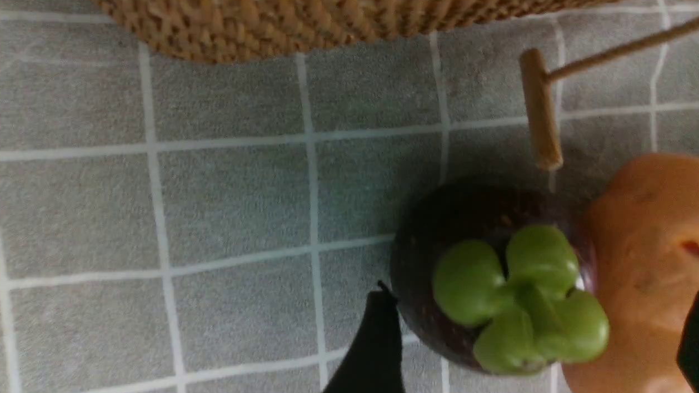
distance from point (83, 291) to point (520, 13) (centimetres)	17.0
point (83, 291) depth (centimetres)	15.7
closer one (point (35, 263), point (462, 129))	point (35, 263)
